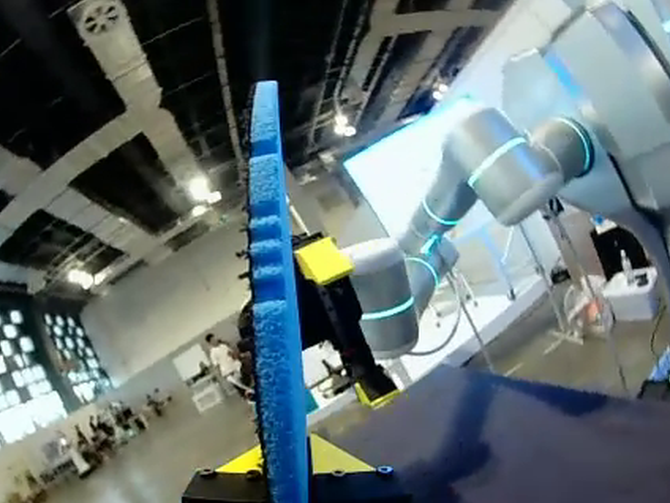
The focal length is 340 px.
Now determine: point (168,95) or point (411,86), which is farther from the camera?
point (411,86)
How far is point (512,405) from me, looking through this camera? Give it in metres. Number only.
0.61
Looking at this photo, what's the depth of point (62,86)? Give it in metres. Number only.
3.33
Please tell me the depth of point (22,397) as seen from the camera. Give it in metres. Number only.
4.82
What depth does the camera see point (184,163) at? Give it in metres. Number only.
6.46
